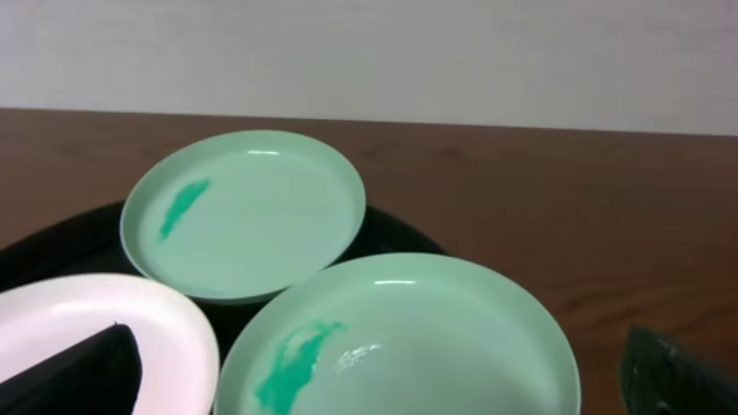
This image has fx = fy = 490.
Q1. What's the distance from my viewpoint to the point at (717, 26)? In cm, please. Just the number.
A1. 51.0

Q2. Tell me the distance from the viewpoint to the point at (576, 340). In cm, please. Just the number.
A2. 31.2

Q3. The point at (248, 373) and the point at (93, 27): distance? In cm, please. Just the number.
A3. 47.1

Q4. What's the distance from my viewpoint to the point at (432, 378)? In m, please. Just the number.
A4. 0.276

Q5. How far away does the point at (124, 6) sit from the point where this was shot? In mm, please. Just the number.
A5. 529

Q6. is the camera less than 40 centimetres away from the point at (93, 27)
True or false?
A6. false

